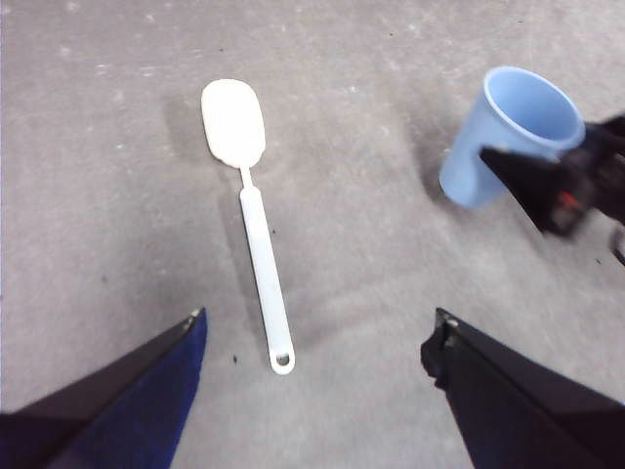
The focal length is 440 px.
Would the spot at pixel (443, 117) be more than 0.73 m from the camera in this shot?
no
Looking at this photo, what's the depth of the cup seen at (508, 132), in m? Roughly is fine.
0.35
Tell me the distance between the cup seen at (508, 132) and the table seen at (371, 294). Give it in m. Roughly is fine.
0.18
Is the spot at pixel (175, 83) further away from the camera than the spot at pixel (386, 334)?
yes
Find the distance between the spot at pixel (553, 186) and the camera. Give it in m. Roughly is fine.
0.33
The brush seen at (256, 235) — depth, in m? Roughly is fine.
0.38
